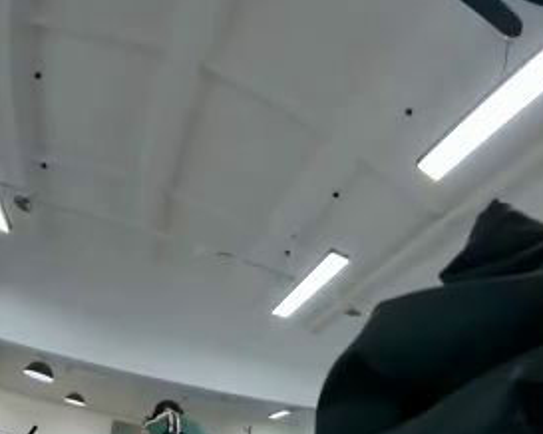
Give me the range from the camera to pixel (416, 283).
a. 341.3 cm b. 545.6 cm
a.
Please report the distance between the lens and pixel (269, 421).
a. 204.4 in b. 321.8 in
a.
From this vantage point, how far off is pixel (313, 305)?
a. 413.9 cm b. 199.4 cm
a.
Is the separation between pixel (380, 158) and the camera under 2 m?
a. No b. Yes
a.
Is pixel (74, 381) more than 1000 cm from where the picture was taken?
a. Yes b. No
b.
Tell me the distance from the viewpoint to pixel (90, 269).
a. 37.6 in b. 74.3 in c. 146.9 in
c.
